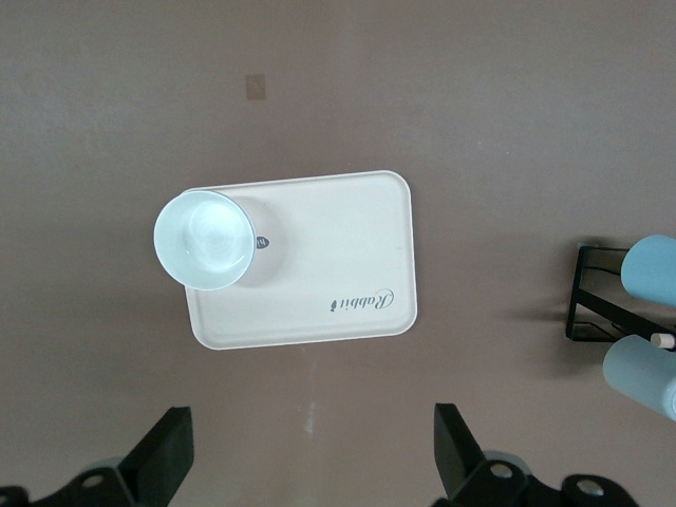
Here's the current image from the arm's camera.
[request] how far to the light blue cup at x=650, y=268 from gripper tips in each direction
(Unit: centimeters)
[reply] 33.9 to the right, then 2.7 up, then 27.3 forward
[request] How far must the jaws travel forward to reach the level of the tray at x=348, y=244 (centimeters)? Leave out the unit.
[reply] 37.7
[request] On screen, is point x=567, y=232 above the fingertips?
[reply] yes
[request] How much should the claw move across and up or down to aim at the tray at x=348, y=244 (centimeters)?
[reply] 1.8 to the right, then 4.7 up
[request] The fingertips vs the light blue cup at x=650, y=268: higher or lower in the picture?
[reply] lower
